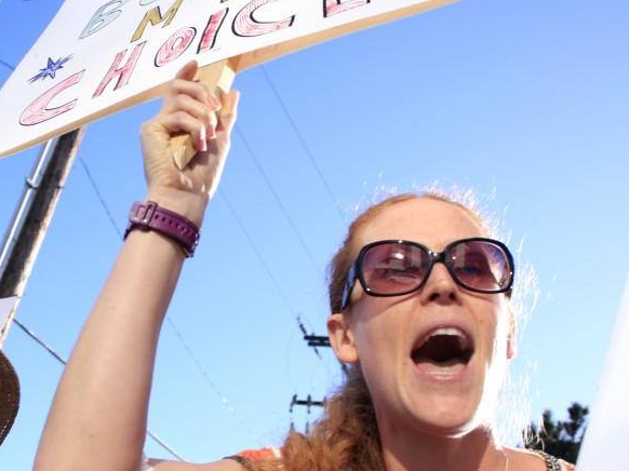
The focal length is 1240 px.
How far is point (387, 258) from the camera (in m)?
1.139
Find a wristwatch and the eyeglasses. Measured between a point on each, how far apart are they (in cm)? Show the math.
Wristwatch: pixel (163, 224), depth ~ 104.7 cm
Eyeglasses: pixel (420, 260), depth ~ 112.3 cm
Gap across the image ~ 23.3 cm
Depth gap = 112.3 - 104.7 = 7.6 cm
Total distance = sqrt(gap across the image**2 + depth gap**2) = sqrt(23.3**2 + 7.6**2) = 24.5 cm
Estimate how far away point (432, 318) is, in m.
1.090
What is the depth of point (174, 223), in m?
1.051
